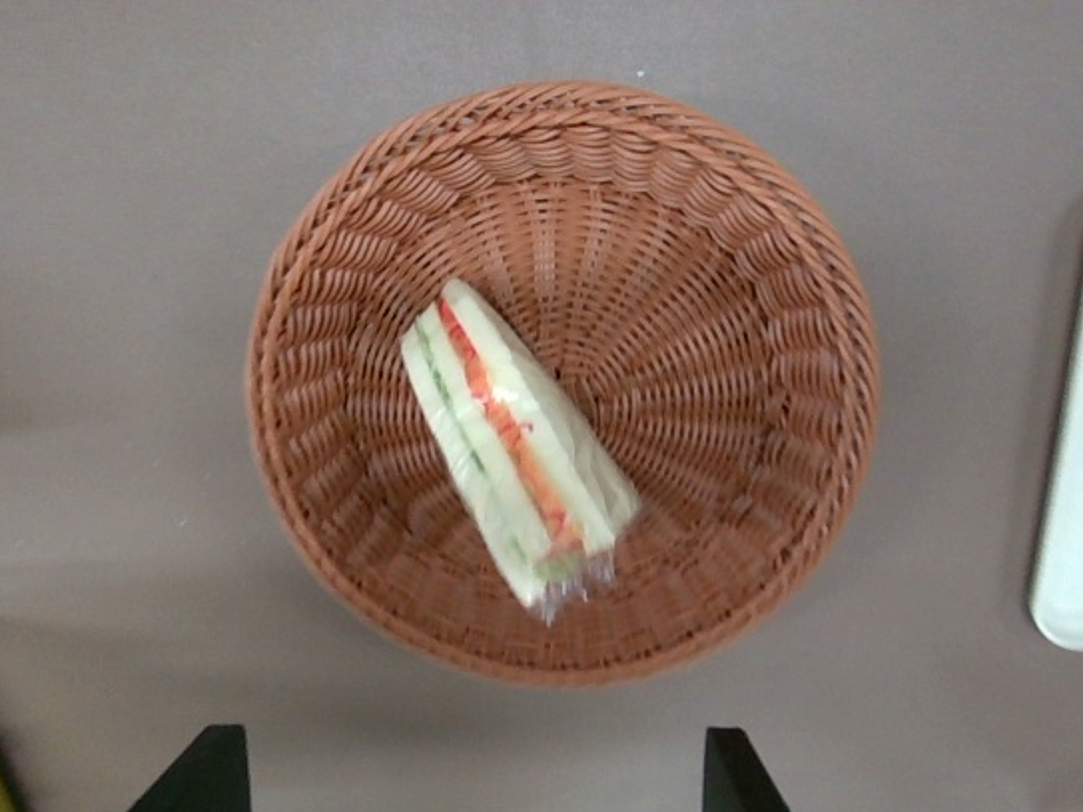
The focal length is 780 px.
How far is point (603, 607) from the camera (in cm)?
43.6
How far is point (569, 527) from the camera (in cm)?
30.5
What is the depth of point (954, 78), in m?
0.346
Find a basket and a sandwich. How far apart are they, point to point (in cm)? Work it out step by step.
Basket: pixel (752, 300), depth ≈ 37.7 cm
Sandwich: pixel (515, 449), depth ≈ 32.3 cm
Offset in the image plane ≈ 13.7 cm
Depth offset = 37.7 - 32.3 = 5.4 cm
Distance = √(offset in the image plane² + depth offset²) = √(13.7² + 5.4²) = 14.7 cm
